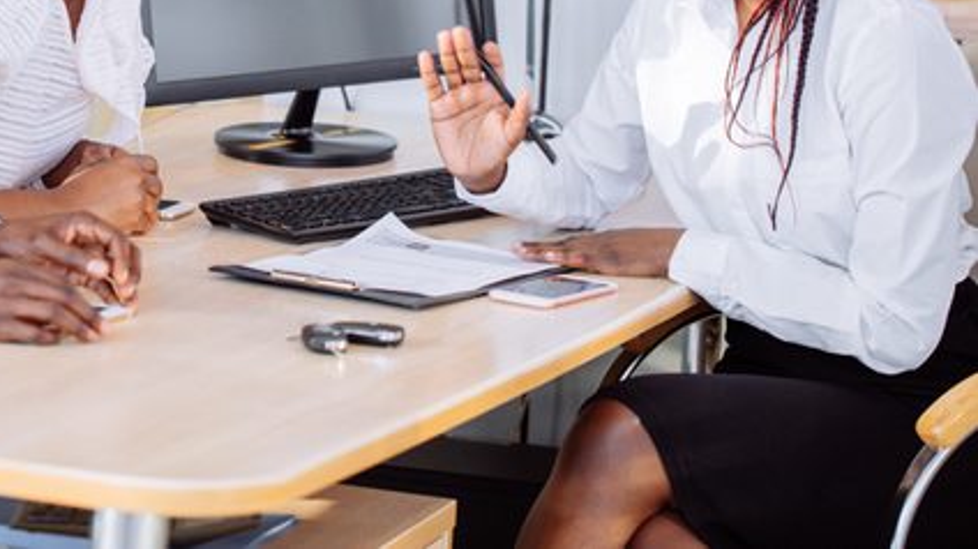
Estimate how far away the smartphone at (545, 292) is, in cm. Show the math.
Opposite edges: (489, 298), (617, 286)
True size across the line of sight ≈ 12.7 cm
Size in the image = √((617 − 489)² + (298 − 286)²) = 129 px
Focal length ≈ 3990 px
Distance from the camera = focal length × true size ÷ size in the image = 3990 × 12.7 ÷ 129 = 392.8 cm
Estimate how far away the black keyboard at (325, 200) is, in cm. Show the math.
Opposite edges: (216, 225), (457, 191)
True size across the line of sight ≈ 27.4 cm
Size in the image = √((457 − 216)² + (225 − 191)²) = 243 px
Distance from the camera = focal length × true size ÷ size in the image = 3990 × 27.4 ÷ 243 = 449.9 cm
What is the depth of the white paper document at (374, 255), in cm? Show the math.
Opposite edges: (234, 266), (551, 264)
True size across the line of sight ≈ 32.1 cm
Size in the image = √((551 − 234)² + (266 − 264)²) = 317 px
Distance from the camera = focal length × true size ÷ size in the image = 3990 × 32.1 ÷ 317 = 404.0 cm
